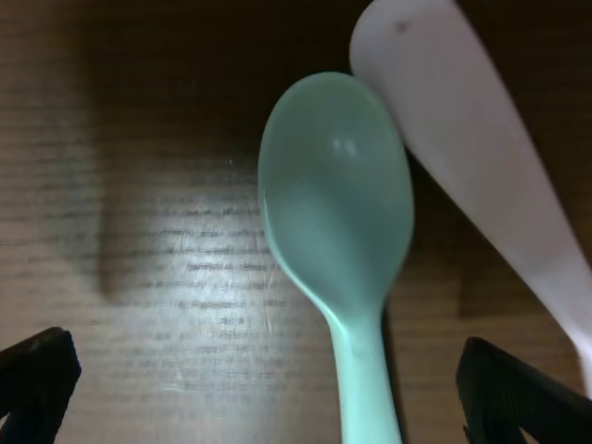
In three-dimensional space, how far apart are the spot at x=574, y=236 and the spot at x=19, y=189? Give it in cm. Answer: 13.6 centimeters or so.
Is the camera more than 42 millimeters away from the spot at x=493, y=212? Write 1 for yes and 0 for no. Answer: 1
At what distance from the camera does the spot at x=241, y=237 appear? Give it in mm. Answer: Close to 99 millimeters.
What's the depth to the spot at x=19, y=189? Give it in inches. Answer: I'd estimate 3.6 inches.
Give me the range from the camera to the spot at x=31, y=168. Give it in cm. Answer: About 9.0 centimeters.
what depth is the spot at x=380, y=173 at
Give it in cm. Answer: It's 8.6 centimeters away.
